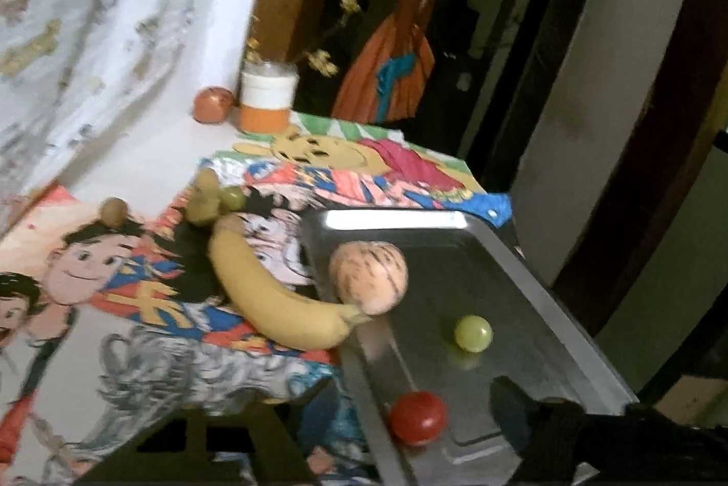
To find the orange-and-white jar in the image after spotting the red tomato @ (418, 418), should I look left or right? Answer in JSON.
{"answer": "left"}
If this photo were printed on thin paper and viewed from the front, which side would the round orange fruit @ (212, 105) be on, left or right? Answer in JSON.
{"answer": "left"}
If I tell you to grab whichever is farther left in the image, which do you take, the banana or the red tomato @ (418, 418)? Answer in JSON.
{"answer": "the banana"}
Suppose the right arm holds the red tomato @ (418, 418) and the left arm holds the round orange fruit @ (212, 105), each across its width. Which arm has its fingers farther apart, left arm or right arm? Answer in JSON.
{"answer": "left arm"}
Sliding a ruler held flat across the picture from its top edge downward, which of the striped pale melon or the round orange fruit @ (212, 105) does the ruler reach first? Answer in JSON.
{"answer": "the round orange fruit"}
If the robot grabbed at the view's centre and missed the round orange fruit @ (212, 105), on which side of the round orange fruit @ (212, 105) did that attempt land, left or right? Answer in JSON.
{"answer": "right"}
